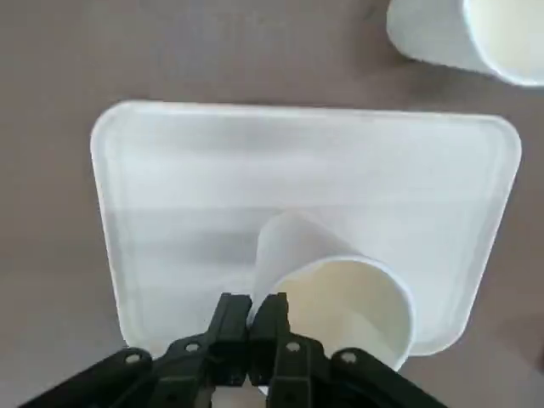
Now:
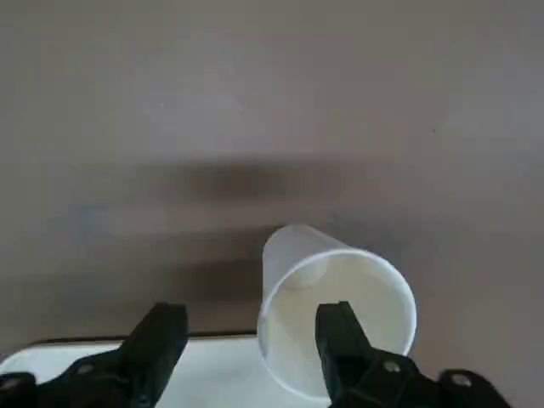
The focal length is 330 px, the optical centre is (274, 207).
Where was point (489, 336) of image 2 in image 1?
out of view
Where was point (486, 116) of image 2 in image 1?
out of view
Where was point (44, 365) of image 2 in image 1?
[142, 129]
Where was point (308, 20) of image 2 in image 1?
out of view
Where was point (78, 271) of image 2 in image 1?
[177, 15]
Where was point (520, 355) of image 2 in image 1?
out of view
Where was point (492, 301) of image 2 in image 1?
out of view
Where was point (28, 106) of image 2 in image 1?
out of view
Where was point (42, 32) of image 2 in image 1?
out of view
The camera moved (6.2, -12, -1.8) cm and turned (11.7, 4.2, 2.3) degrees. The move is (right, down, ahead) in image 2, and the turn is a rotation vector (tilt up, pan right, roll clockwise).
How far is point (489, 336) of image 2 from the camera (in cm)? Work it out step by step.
Match in image 1: out of view, so can't triangulate
Depth by eye ≈ 29.7 cm
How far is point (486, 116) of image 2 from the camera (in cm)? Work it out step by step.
Match in image 1: out of view, so can't triangulate
Depth by eye ≈ 26.1 cm
